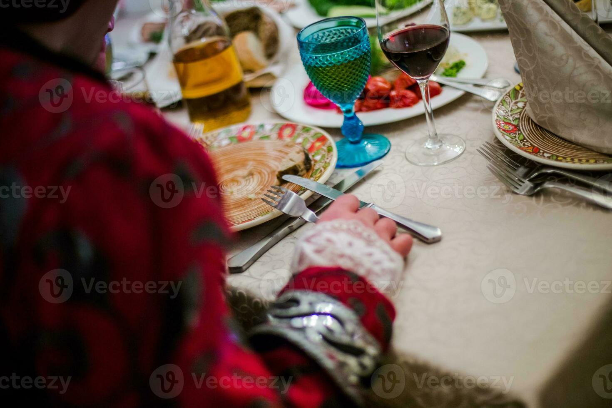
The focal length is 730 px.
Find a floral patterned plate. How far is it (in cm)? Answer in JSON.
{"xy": [263, 164], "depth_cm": 98.2}
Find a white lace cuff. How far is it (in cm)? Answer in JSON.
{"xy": [347, 251], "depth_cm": 72.0}
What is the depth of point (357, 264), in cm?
71.1
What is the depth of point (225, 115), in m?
1.199
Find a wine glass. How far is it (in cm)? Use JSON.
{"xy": [342, 80], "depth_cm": 95.4}
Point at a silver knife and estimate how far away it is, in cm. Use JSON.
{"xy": [402, 221], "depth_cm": 79.4}
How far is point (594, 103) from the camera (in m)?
0.792
